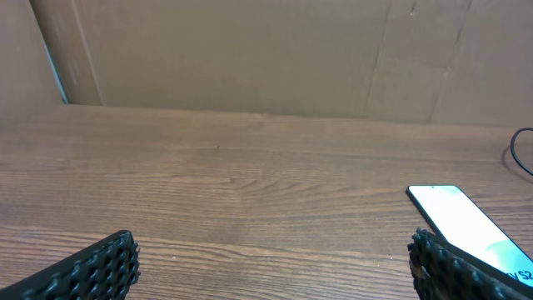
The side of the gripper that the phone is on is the right.
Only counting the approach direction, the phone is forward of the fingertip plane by 188 millimeters.
